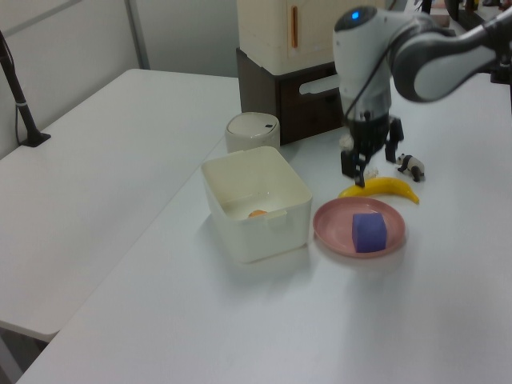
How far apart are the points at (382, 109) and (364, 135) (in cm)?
6.3
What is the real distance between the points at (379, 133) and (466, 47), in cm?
22.9
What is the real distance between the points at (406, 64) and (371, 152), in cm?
23.9
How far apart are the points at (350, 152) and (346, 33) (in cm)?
23.4
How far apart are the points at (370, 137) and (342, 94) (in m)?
0.10
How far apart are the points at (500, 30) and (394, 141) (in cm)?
32.6
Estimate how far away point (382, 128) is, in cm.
88.7
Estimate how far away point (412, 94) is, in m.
0.74
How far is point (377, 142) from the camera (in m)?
0.94
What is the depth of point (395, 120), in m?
0.95
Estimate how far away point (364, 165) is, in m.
0.94
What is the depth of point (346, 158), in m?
0.92
